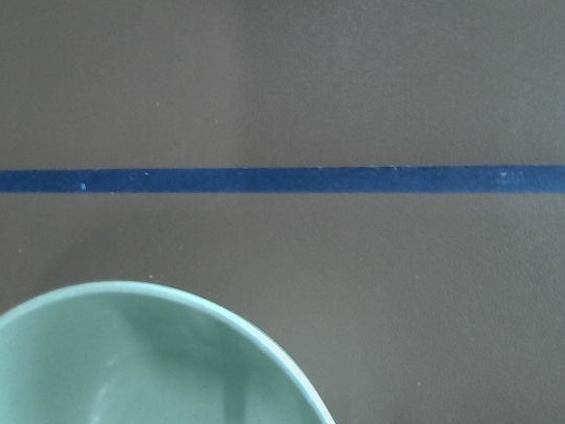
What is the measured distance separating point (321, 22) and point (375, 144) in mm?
53

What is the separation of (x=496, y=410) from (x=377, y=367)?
42 mm

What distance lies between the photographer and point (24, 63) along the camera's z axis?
20.6cm

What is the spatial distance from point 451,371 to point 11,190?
7.43 inches

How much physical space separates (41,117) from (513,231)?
0.633ft

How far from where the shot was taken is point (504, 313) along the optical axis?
169 millimetres

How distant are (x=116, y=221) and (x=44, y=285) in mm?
41

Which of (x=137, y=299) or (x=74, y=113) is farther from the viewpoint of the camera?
(x=74, y=113)

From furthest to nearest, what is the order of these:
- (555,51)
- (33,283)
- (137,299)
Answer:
(33,283), (555,51), (137,299)

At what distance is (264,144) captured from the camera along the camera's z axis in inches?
7.37

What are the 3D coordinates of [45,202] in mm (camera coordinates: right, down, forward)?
(-99, -4, 199)

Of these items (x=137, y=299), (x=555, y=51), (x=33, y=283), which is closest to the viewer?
(x=137, y=299)

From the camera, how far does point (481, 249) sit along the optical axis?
17.2 cm

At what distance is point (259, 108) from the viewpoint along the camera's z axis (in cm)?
18.9

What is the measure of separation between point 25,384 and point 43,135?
0.331ft

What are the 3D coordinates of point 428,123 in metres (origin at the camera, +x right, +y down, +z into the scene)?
(0.054, -0.033, 0.179)

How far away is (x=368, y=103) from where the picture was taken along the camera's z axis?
183 mm

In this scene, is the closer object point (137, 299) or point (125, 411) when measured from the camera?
point (137, 299)

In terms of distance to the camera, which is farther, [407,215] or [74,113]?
[74,113]

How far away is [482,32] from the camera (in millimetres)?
179

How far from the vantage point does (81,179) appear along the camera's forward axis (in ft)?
0.647

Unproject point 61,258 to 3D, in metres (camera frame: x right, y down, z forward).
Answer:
(-0.090, 0.019, 0.195)

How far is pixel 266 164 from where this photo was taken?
0.186 metres
